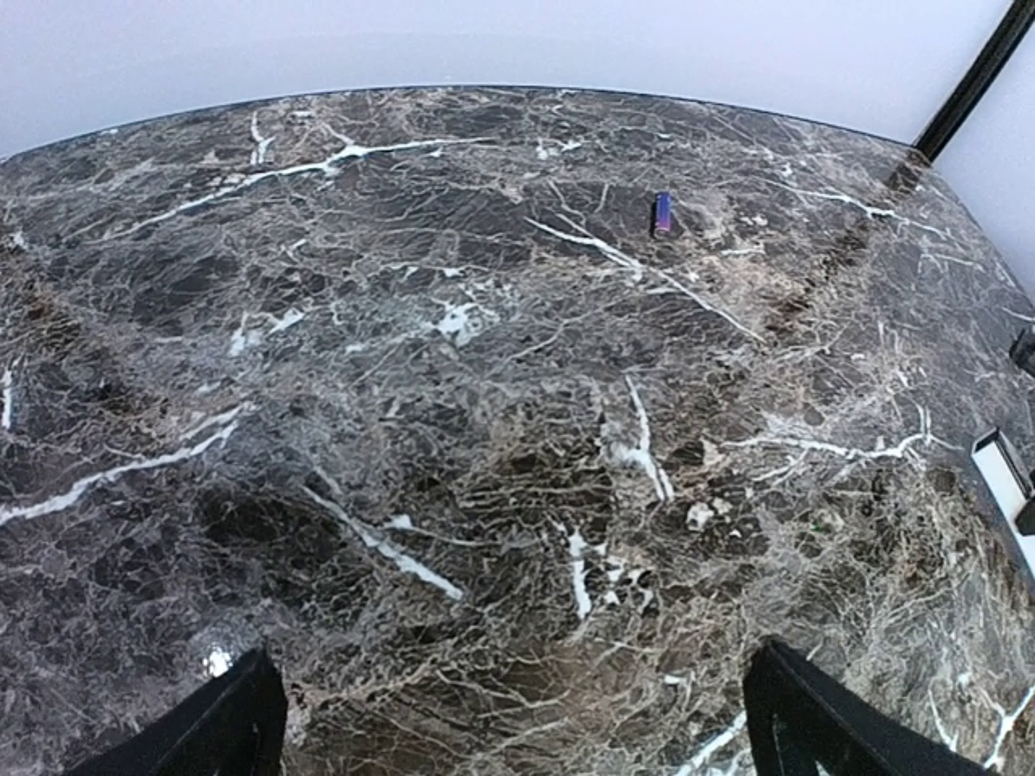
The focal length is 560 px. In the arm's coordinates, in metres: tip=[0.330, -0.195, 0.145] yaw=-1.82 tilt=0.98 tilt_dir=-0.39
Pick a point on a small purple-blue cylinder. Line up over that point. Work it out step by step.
Small purple-blue cylinder: at (662, 212)
Going straight down, the gripper lands at: (453, 690)
Gap right in the image ≈ 0.131 m
Gap up in the image ≈ 0.288 m
Image right, in the arm's axes = (cos(yaw), sin(yaw)) = (cos(-1.82), sin(-1.82)) = (-0.247, -0.969)
Image up, in the arm's axes = (-sin(yaw), cos(yaw)) = (0.969, -0.247)
Move = gap right × image right + gap up × image up = 0.131 × (-0.247, -0.969) + 0.288 × (0.969, -0.247) = (0.247, -0.198) m
New position = tip + move = (0.330, -0.195) + (0.247, -0.198) = (0.577, -0.393) m
Length of the move = √(0.247² + (-0.198)²) = 0.317 m
Lined up to begin with (within 0.02 m)? 0.317 ≥ 0.02, so no
